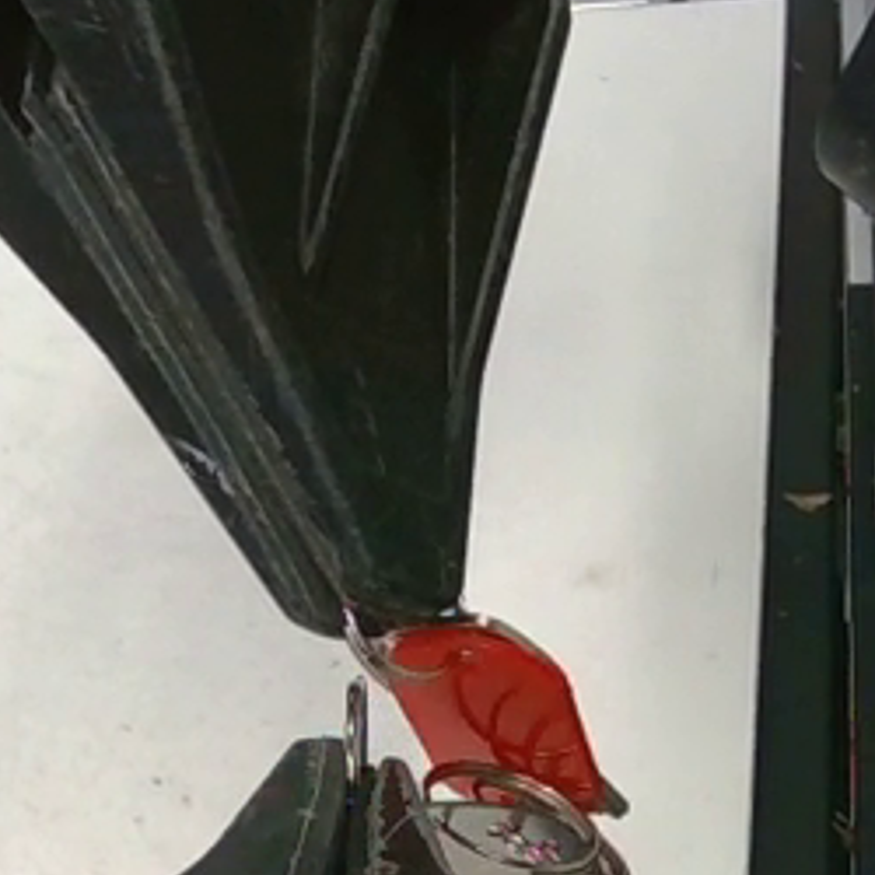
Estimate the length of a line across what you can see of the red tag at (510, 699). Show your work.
Real size ≈ 1.5 cm
Opposite edges: (492, 760), (528, 643)
Apparent size = √((528 - 492)² + (760 - 643)²) = 122 px
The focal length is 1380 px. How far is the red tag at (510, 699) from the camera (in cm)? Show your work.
Depth = focal length · real size / apparent size = 1380 · 1.5 / 122 = 17.0 cm
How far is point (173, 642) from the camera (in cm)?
52.1
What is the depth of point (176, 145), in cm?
13.0
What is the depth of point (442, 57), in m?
0.157
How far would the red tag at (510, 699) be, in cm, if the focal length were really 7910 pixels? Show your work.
Depth = focal length · real size / apparent size = 7910 · 1.5 / 122 = 97.3 cm
